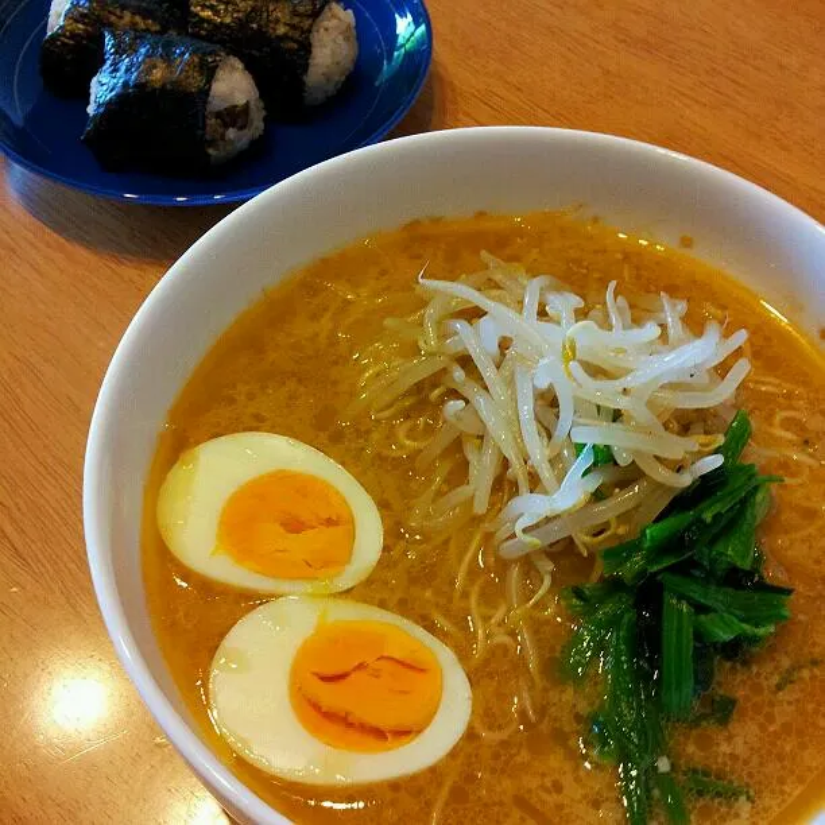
Between the nori seaweed wrap at pixel <170, 104> and the soft-boiled egg half at pixel <336, 693>, the one closer to the camera is the soft-boiled egg half.
Between the egg white at pixel <274, 715> and the pile of bean sprouts at pixel <557, 405>, the one closer to the camera is the egg white.
Between point <558, 560> and point <228, 39>, the one closer to the camera is point <558, 560>.
Between the egg yolk at pixel <364, 685> and point <169, 66>, the one closer to the camera is the egg yolk at pixel <364, 685>.
Between point <237, 154> and the cooked greens at pixel <674, 630>, the one closer to the camera is the cooked greens at pixel <674, 630>.
Straight-line distance, the egg white at pixel <274, 715> to the pile of bean sprouts at pixel <557, 405>: 9.8 cm.
